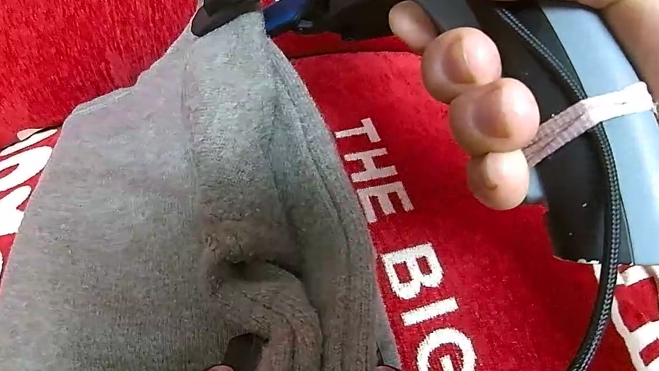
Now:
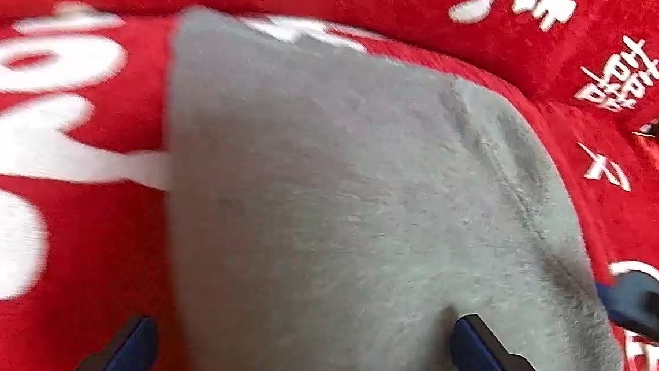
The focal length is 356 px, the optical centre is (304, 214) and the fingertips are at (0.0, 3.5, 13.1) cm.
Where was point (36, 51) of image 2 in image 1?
[8, 165]
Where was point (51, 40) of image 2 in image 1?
[17, 156]
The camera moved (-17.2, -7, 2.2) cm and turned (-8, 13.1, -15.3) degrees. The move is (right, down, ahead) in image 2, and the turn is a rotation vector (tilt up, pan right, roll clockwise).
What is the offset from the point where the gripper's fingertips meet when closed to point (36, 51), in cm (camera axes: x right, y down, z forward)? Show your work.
Match in image 1: (8, 165)
Lens distortion: too large to triangulate
Estimated depth ≈ 18.1 cm
Right of the camera ≈ -19.2 cm
Down from the camera ≈ -11.6 cm
Offset = (right, down, depth) − fingertips = (-19.2, -11.6, 18.1) − (0.0, 3.5, 13.1) = (-19.2, -15.1, 5.0) cm
Between the fingers? no
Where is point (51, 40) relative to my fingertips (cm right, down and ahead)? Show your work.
Match in image 1: (17, 156)
Lens distortion: too large to triangulate
Estimated depth ≈ 18.9 cm
Right of the camera ≈ -18.6 cm
Down from the camera ≈ -12.8 cm
Offset = (right, down, depth) − fingertips = (-18.6, -12.8, 18.9) − (0.0, 3.5, 13.1) = (-18.6, -16.3, 5.8) cm
Between the fingers? no
